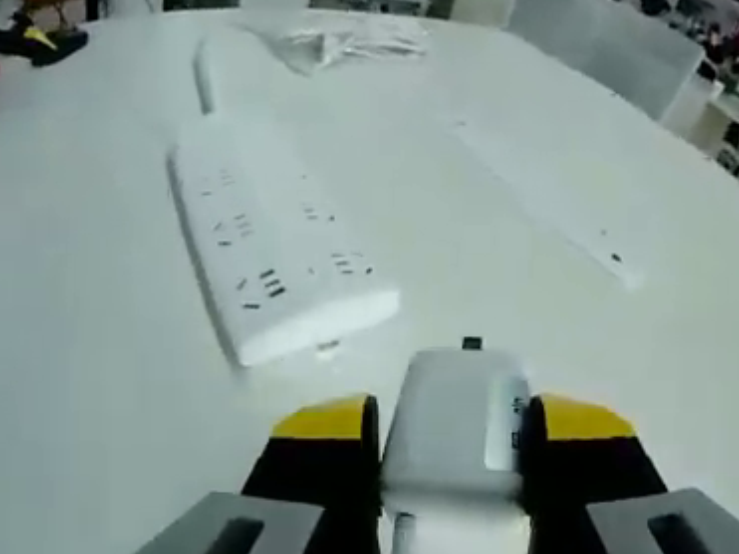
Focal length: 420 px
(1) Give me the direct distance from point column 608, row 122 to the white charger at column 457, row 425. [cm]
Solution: 66.0
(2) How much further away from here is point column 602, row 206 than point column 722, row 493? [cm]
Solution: 20.2
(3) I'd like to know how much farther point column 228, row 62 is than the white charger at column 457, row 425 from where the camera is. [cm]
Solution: 34.7
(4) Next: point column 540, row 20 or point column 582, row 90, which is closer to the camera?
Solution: point column 582, row 90
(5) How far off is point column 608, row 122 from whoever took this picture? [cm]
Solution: 56.9
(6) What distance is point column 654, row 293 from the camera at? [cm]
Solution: 29.2
